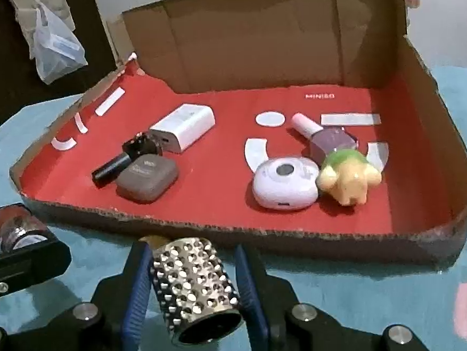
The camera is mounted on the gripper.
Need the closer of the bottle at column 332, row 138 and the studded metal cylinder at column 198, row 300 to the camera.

the studded metal cylinder

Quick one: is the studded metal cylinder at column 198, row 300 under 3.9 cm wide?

yes

